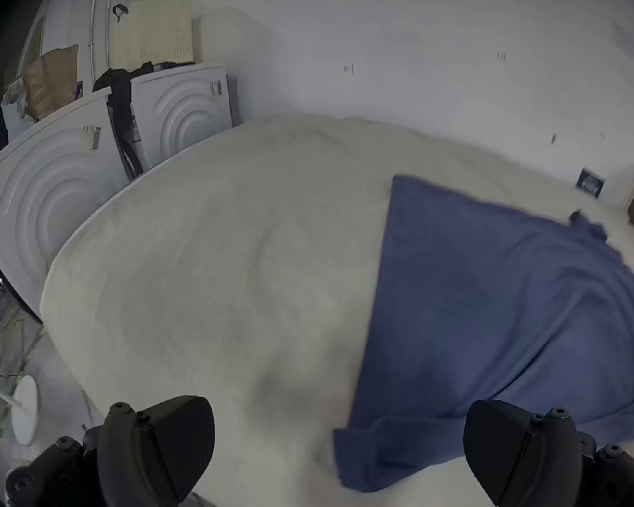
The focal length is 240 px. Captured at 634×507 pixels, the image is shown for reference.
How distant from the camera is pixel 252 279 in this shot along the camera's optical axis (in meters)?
0.257

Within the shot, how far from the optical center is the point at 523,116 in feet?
2.212

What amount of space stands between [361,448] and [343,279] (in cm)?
16.4

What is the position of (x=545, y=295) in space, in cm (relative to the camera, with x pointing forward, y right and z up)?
(21.4, 29.7, -4.5)

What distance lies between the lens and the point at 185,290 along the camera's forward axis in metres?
0.252

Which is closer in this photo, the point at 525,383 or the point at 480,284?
the point at 525,383

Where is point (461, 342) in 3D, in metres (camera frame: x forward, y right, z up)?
(0.184, 0.132, -0.080)

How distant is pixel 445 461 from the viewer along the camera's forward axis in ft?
0.363

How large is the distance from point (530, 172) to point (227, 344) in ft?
3.606

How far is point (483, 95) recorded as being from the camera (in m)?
0.717

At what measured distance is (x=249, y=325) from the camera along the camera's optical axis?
0.214m

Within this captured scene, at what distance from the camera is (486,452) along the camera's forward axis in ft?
0.158

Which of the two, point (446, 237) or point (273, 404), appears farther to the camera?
point (446, 237)

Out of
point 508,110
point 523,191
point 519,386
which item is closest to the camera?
point 519,386

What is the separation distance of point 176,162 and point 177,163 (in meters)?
0.011

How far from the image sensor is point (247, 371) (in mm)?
179

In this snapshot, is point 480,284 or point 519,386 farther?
point 480,284

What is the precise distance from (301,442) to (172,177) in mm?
605

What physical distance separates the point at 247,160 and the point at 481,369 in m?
0.579

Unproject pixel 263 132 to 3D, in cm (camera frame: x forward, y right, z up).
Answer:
(75.0, -18.7, 41.0)

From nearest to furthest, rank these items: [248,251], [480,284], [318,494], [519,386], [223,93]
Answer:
[318,494]
[519,386]
[480,284]
[248,251]
[223,93]

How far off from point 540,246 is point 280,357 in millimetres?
433

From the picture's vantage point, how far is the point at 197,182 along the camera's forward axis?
18.47 inches
